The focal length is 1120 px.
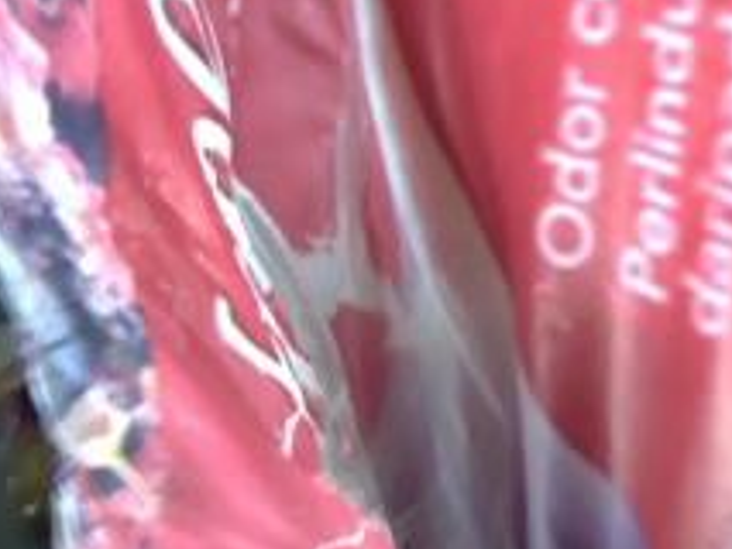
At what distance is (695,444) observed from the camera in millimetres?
65

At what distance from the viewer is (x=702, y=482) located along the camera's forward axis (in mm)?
65

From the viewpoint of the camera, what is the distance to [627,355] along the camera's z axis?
6.8 centimetres

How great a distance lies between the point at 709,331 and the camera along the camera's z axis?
0.064 m

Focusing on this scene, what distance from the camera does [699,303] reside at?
64 millimetres

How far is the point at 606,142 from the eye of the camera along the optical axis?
0.067 metres

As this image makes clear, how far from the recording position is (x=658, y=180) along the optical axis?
65 mm

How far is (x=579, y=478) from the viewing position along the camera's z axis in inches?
2.78

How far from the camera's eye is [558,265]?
7.0 cm
